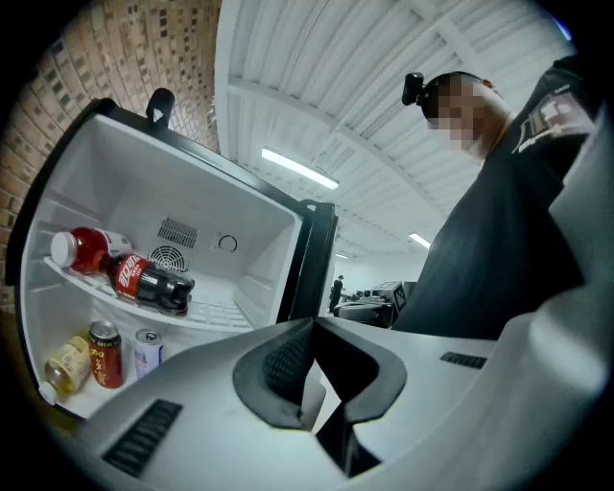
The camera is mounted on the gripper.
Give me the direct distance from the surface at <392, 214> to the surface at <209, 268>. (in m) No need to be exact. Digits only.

3.4

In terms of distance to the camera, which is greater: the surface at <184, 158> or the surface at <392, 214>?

surface at <392, 214>

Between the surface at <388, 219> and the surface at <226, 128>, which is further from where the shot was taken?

surface at <388, 219>

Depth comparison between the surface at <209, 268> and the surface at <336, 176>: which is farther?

surface at <336, 176>

